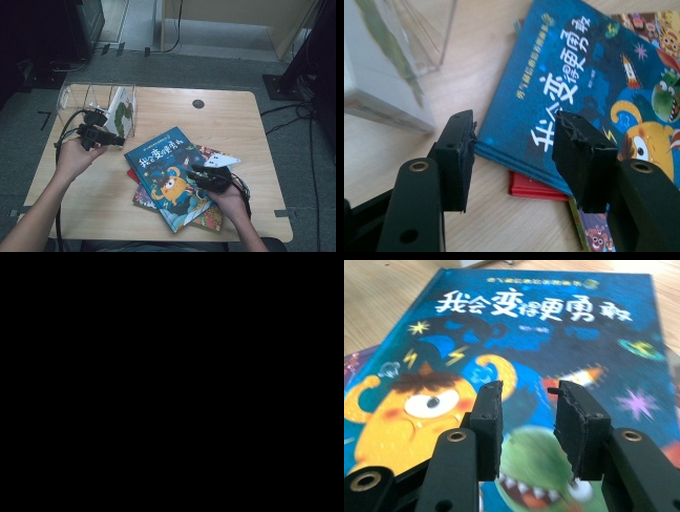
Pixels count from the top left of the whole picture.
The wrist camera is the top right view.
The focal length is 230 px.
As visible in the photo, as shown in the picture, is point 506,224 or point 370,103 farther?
point 506,224

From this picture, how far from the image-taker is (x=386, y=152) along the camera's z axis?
7.44 inches

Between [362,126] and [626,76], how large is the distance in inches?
11.06

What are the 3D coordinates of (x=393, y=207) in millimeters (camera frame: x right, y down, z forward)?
(-29, 20, 54)

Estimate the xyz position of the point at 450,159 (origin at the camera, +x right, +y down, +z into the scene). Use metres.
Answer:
(-0.021, 0.011, 0.074)

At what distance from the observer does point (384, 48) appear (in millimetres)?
123

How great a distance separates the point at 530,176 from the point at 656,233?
15.2 centimetres

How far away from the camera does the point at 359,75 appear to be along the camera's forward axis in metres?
0.08

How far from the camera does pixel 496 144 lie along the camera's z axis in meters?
0.20

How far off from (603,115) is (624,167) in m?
0.18

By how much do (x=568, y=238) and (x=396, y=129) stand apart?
0.20m

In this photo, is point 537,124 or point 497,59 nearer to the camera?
point 537,124

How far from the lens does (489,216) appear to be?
0.21m

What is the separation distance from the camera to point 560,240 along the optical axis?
23.2cm

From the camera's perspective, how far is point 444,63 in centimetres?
22.6

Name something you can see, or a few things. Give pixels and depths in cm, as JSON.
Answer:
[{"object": "red book", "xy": [534, 187], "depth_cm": 22.1}]

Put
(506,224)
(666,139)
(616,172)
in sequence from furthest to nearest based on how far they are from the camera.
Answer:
1. (666,139)
2. (506,224)
3. (616,172)

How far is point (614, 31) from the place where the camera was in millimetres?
283
